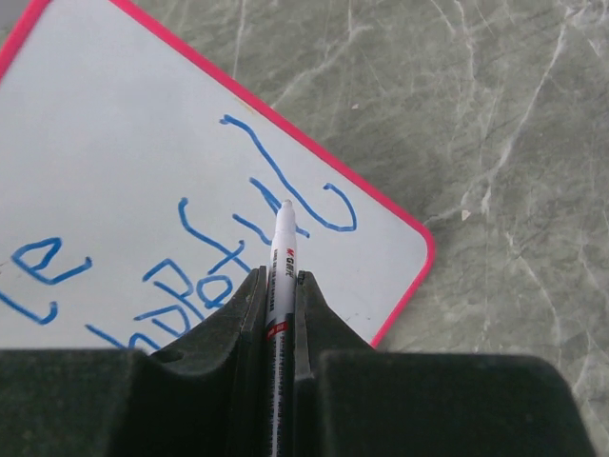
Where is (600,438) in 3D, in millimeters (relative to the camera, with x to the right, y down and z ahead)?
(195, 138, 271)

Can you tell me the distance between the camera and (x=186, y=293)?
261 millimetres

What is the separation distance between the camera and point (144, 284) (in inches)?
10.11

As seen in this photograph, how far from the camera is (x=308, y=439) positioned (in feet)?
0.10

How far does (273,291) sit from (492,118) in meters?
0.29

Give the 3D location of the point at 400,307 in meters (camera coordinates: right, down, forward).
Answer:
(0.066, 0.055, 0.287)

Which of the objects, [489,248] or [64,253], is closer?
[64,253]

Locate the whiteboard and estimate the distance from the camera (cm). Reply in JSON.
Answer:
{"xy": [98, 143], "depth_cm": 21.4}

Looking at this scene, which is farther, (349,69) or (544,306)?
(349,69)

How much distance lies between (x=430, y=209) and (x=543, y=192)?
82mm

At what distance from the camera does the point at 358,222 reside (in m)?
0.27

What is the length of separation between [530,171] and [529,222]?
0.128 feet

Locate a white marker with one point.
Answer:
[282,251]

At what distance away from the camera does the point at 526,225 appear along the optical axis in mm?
307

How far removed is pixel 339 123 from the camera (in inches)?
14.58

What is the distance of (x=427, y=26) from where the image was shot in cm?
35.9

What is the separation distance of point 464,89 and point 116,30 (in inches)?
10.44

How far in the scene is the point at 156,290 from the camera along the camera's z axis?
258 mm

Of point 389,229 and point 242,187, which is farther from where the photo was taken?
point 389,229
